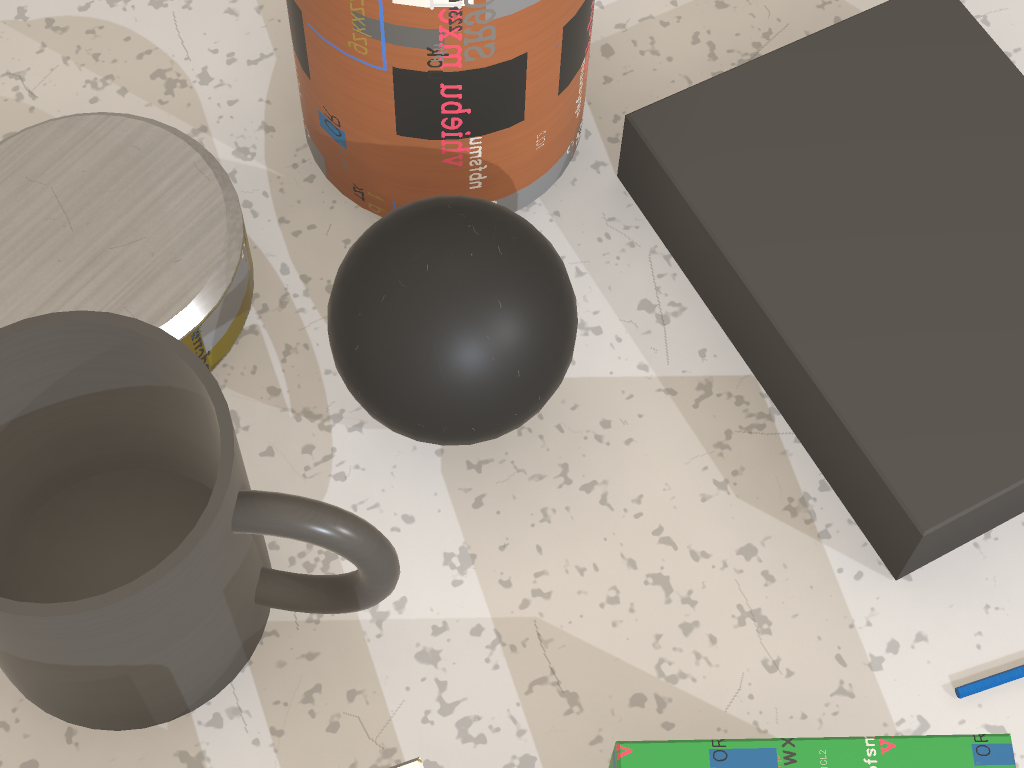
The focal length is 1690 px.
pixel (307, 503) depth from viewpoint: 0.381 m
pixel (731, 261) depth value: 0.463 m
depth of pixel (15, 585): 0.444 m
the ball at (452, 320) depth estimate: 0.417 m
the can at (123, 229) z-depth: 0.460 m
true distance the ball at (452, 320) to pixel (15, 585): 0.137 m
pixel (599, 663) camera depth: 0.441 m
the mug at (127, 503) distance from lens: 0.455 m
